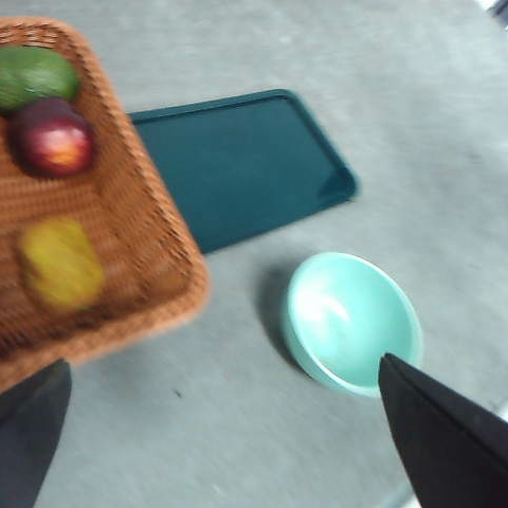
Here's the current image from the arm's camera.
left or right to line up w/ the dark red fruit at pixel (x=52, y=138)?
left

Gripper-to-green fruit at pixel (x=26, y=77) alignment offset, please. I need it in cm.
left 16.1, up 6.8

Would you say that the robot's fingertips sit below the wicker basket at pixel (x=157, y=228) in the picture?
yes

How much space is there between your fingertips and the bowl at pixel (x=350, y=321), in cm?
35.8

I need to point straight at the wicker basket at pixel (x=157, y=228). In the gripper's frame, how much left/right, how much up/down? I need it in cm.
left 5.6, down 4.1

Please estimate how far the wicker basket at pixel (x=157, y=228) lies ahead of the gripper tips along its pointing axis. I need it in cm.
25.5

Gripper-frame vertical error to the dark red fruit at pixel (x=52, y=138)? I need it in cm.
up 2.6

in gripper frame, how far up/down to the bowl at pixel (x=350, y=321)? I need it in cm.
down 15.0

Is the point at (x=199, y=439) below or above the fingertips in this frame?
below

